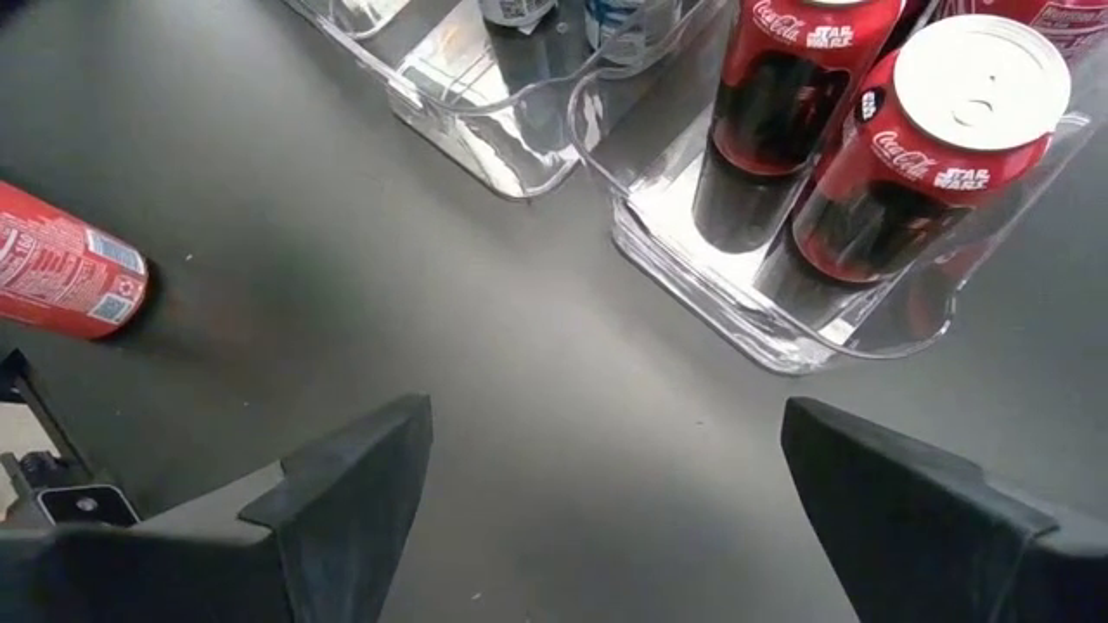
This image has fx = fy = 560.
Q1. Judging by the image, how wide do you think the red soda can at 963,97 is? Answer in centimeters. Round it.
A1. approx. 6 cm

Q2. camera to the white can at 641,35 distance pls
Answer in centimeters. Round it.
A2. approx. 33 cm

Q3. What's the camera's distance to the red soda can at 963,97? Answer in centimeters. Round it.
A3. approx. 19 cm

